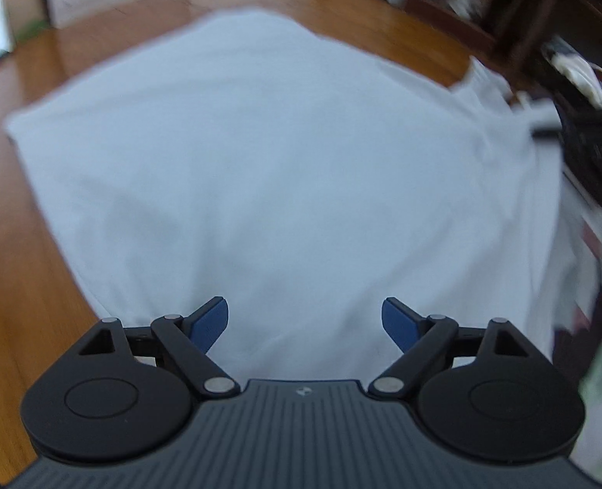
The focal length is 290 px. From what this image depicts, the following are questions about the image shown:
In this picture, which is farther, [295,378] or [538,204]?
[538,204]

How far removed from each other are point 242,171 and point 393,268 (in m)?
0.128

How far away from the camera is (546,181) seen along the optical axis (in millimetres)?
315

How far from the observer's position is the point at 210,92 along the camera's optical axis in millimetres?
245

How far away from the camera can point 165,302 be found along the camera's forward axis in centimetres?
15.0

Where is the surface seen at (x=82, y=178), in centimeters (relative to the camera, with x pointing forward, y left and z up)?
(17.5, 17.2, 5.3)

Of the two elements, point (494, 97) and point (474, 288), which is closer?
point (474, 288)

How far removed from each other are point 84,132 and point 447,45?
2.722 ft

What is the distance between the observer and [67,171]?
0.175 meters

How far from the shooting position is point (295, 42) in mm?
336

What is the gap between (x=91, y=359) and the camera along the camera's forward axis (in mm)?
62

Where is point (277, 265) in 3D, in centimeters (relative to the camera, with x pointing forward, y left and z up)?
(17.5, 1.4, -1.3)

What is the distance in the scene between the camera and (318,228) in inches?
7.60

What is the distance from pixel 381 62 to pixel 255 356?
419 millimetres

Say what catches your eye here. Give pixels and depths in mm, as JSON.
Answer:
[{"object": "shirt", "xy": [260, 169], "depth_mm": 208}]

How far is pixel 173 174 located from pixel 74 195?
0.084m

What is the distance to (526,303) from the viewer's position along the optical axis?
0.199 metres

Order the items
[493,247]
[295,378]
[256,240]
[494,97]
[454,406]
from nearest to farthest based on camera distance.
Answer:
[454,406] < [295,378] < [256,240] < [493,247] < [494,97]
